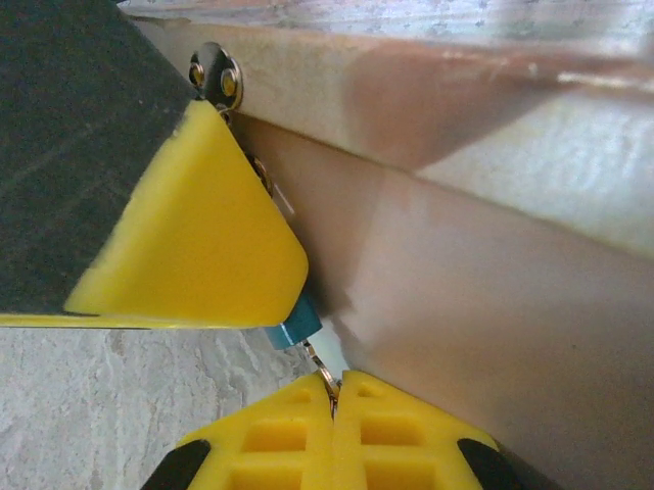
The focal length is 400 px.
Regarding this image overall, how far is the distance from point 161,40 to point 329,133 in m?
0.05

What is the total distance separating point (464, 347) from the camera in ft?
0.20

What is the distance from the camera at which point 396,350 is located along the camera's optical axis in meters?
0.07

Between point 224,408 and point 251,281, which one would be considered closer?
point 251,281

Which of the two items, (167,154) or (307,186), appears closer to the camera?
(167,154)

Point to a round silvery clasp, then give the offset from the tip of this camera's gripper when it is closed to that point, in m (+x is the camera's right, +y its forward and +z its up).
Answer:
[217,77], offset (-0.021, -0.023, 0.065)

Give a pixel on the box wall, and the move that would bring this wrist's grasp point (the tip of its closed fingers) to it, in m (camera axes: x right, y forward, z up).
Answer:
(491,307), offset (0.020, -0.041, 0.027)

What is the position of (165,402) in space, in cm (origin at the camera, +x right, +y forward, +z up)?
(-7.6, 18.4, -7.3)

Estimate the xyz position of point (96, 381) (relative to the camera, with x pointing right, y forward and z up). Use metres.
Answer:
(-0.120, 0.205, -0.071)

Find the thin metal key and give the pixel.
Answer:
[325,371]

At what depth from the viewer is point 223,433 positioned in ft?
0.22

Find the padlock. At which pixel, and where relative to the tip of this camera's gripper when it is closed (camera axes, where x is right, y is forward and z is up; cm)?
(297, 329), offset (-0.7, -1.1, 1.8)

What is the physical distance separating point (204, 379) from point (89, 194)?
0.516 feet

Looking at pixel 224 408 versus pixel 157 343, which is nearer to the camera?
pixel 224 408

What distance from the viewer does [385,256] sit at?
0.214 ft

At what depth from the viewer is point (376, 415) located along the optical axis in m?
0.07

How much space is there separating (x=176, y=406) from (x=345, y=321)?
0.13 m

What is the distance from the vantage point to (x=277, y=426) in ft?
0.24

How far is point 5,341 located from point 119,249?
0.28 metres

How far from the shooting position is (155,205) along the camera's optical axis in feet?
0.17

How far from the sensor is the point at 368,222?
0.07m
